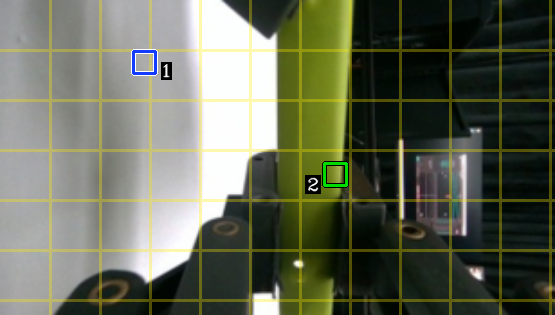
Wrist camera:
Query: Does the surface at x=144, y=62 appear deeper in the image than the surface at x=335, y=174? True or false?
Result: True.
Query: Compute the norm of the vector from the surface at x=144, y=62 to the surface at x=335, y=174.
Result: Estimated: 11.8 cm.
